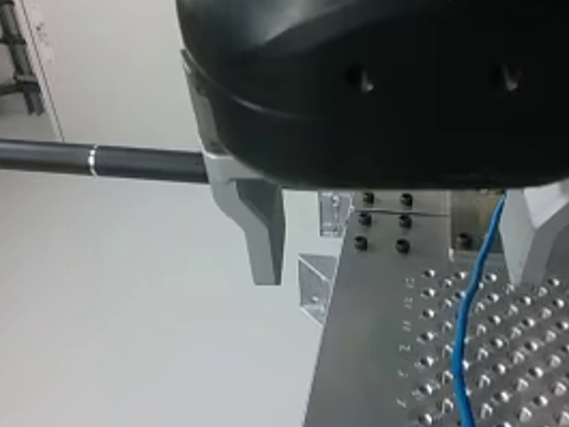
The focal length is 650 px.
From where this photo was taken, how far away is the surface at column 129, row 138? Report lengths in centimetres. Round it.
193 cm
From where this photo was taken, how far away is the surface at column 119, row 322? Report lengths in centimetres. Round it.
141 cm
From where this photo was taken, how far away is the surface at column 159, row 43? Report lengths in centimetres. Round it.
174 cm
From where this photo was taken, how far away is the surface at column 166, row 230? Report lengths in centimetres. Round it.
168 cm
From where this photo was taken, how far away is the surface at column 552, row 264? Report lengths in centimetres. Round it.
43 cm
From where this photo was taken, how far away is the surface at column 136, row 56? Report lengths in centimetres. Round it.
178 cm
